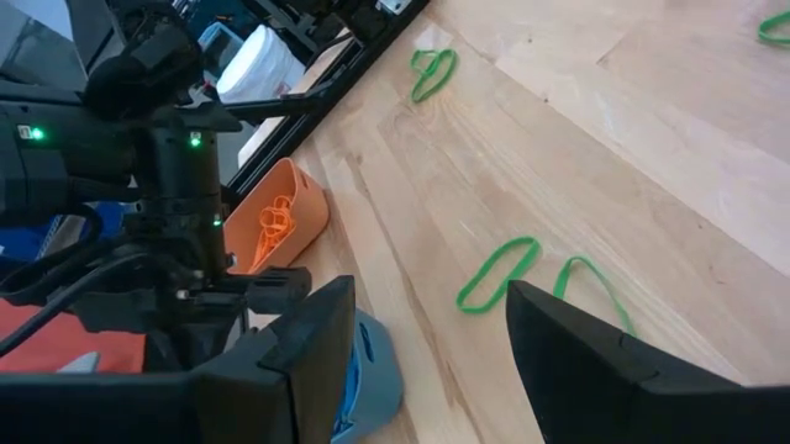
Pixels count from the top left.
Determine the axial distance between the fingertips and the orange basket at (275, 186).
15.8in
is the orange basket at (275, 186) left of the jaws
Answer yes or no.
Yes
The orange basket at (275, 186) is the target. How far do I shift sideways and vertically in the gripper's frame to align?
Left by 6.5in, then down by 3.1in
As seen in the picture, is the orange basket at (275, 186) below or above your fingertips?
Above
